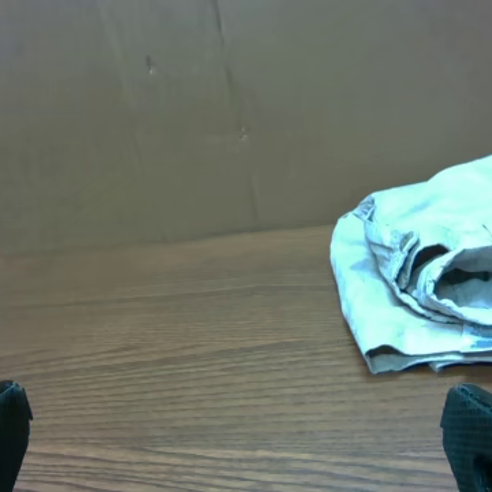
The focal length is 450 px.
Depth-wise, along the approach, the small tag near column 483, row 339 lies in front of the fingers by 198 millimeters.
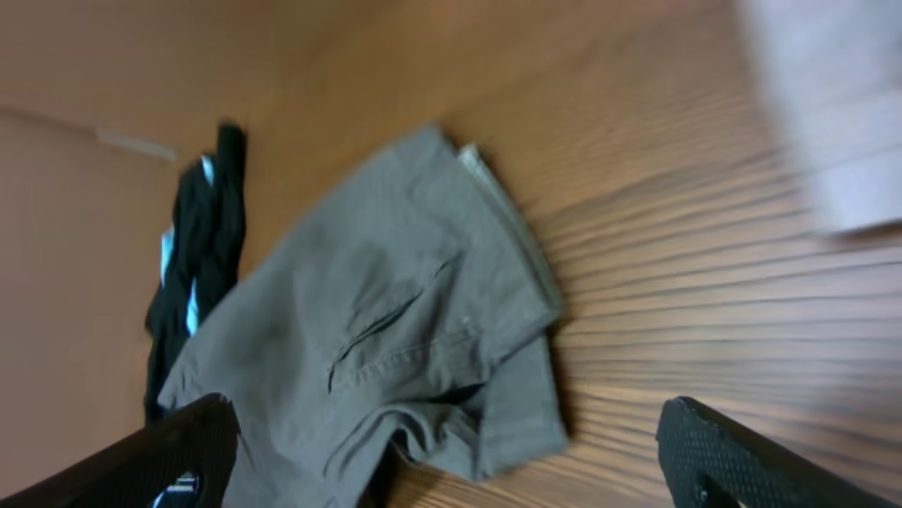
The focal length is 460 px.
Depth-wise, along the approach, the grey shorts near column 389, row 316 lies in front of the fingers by 206 millimeters.
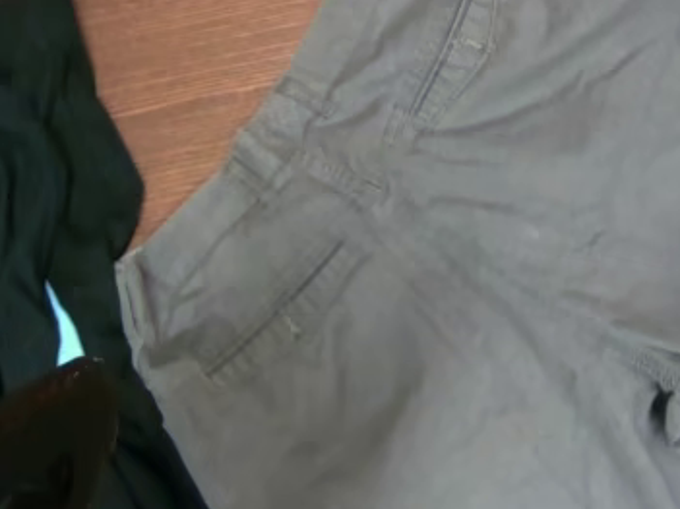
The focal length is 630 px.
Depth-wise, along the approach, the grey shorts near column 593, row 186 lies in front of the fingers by 337 millimeters.
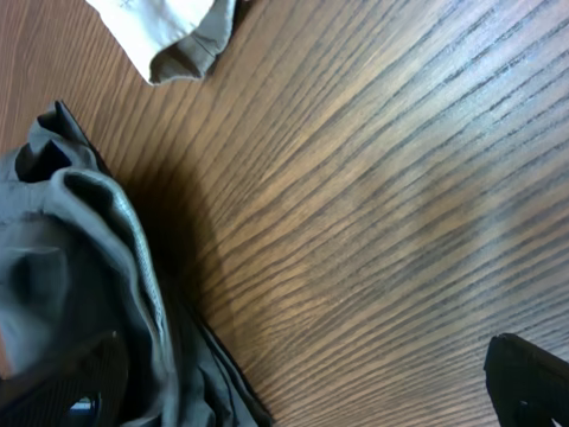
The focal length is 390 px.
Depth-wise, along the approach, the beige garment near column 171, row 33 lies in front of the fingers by 103 millimeters.
